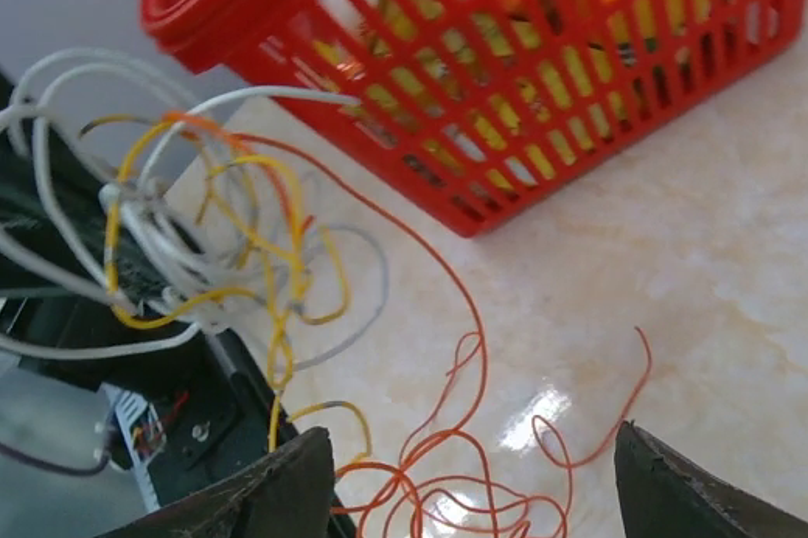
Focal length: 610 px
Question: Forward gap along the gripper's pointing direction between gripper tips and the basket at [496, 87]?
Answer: 240 millimeters

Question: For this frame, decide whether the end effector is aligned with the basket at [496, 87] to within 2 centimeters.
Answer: no

